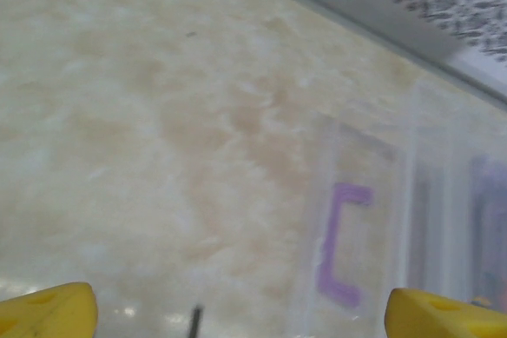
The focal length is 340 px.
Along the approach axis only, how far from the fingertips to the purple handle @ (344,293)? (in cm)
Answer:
19.5cm
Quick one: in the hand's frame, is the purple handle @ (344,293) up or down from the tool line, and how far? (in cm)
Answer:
down by 18.8cm
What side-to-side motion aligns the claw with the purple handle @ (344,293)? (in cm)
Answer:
right by 10.6cm
